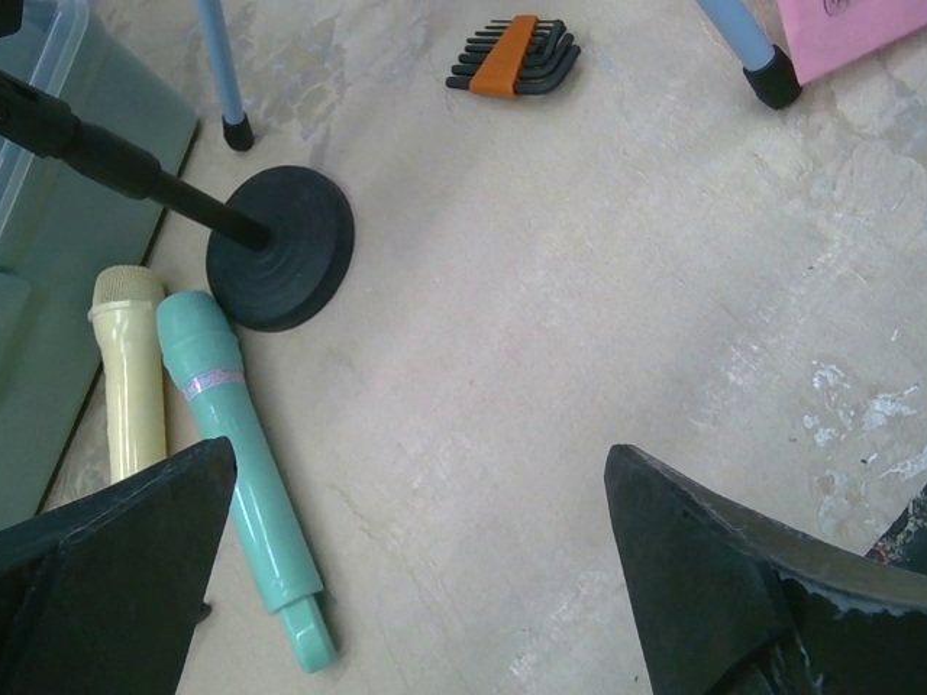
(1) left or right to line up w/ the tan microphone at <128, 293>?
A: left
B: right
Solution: A: left
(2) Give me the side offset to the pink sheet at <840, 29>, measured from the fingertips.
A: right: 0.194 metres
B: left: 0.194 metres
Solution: A: right: 0.194 metres
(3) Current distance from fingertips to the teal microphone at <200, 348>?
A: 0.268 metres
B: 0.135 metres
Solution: A: 0.268 metres
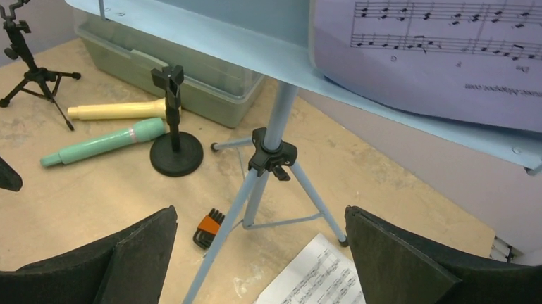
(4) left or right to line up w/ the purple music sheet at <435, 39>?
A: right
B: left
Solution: A: right
